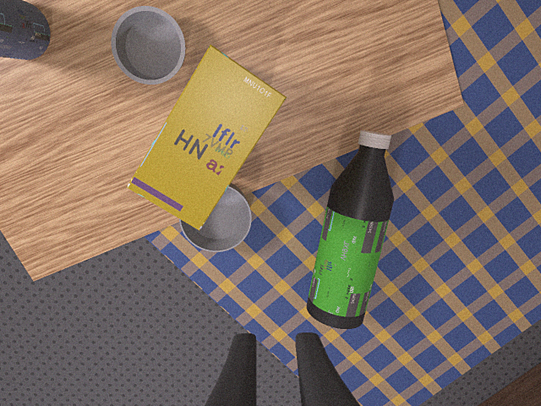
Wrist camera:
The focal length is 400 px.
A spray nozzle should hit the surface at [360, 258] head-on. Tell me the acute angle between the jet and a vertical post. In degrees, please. around 5 degrees
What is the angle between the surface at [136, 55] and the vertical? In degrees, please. around 90 degrees
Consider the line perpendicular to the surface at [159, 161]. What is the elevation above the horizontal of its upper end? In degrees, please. around 90 degrees
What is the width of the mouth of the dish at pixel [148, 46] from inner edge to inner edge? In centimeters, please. around 6.0 cm
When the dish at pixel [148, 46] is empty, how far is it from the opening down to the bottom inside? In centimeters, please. around 2.1 cm
